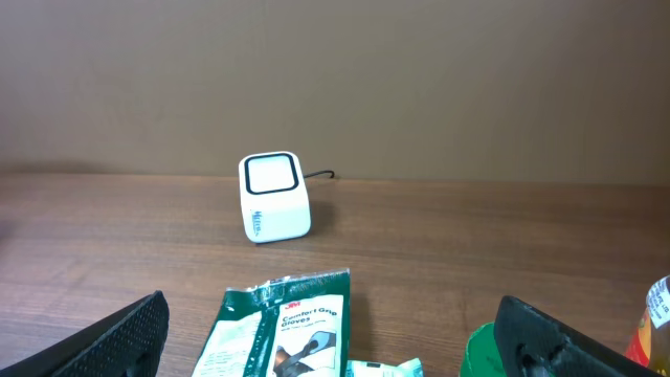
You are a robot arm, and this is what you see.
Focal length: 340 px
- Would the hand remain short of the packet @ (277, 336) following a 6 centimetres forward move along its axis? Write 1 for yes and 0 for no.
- 1
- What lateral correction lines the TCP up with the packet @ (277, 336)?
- left: 4.6 centimetres
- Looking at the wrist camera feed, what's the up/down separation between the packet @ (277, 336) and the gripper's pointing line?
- down: 16.3 centimetres
